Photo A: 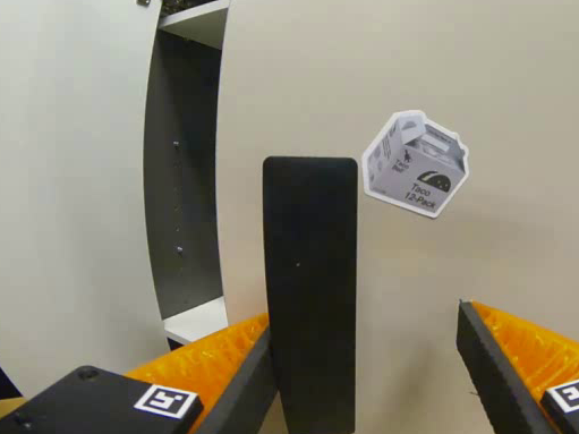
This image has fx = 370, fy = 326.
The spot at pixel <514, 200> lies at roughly 16.0 cm from the camera.
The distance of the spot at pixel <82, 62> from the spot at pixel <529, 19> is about 41.6 cm.
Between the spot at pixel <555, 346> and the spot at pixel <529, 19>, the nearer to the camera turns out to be the spot at pixel <555, 346>.
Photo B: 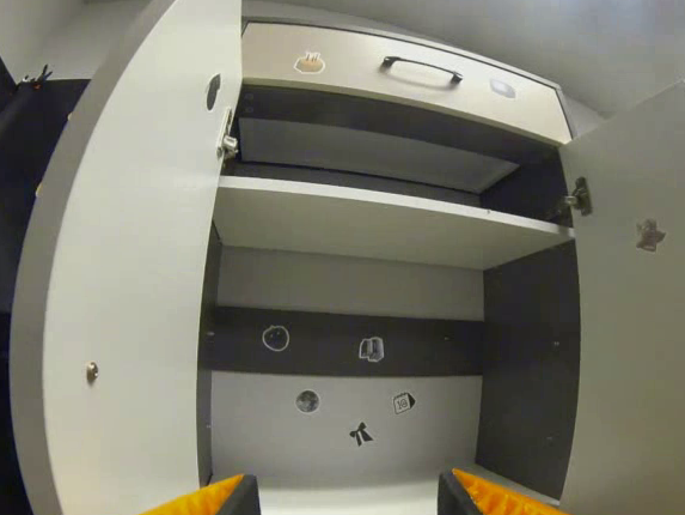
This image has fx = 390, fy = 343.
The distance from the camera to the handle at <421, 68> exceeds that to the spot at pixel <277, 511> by 10.2 cm.
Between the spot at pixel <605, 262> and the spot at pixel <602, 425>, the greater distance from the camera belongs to the spot at pixel <605, 262>.
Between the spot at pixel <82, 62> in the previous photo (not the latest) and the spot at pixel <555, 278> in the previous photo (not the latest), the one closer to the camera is the spot at pixel <555, 278> in the previous photo (not the latest).
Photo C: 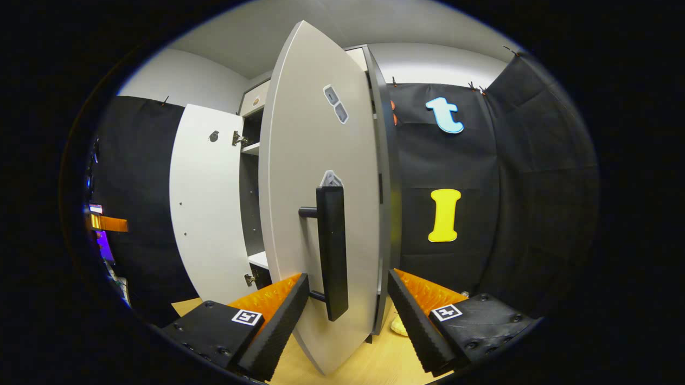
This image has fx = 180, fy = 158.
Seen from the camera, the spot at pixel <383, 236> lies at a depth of 31.0 cm.
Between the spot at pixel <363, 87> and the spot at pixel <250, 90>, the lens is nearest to the spot at pixel <363, 87>.
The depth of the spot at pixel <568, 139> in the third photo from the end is 14.6 cm.
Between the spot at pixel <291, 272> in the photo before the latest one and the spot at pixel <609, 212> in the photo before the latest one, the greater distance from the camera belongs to the spot at pixel <291, 272> in the photo before the latest one.
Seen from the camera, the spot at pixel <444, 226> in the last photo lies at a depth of 76.7 cm.
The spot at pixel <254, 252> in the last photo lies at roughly 57.8 cm from the camera.
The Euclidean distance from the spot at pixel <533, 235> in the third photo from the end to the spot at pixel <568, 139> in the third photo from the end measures 6.2 cm.
